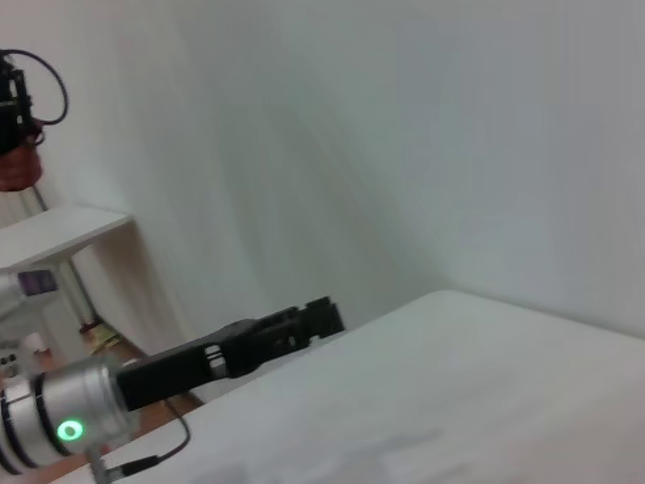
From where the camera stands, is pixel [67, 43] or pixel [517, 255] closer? pixel [517, 255]
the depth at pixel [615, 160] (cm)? 63 cm
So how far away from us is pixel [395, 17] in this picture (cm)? 78 cm
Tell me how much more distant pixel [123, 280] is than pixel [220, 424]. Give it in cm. 148 cm
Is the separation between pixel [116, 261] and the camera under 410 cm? yes
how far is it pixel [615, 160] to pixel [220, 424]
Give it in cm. 42 cm
